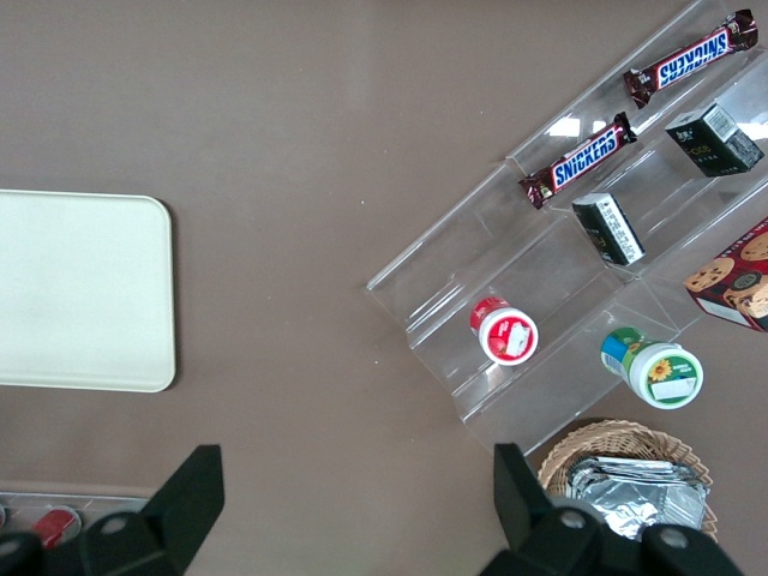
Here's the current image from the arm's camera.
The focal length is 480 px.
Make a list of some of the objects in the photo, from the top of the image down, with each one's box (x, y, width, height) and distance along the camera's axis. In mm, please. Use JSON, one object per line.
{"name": "clear plastic tray", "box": [367, 0, 401, 451], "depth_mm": 601}
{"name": "chocolate bar", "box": [520, 113, 117, 96], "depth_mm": 519}
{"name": "small black box", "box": [572, 193, 72, 72], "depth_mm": 437}
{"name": "red white round container", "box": [470, 296, 69, 70], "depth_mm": 410}
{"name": "white green round container", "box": [601, 328, 102, 81], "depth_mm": 372}
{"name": "round wicker basket", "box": [539, 420, 177, 120], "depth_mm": 618}

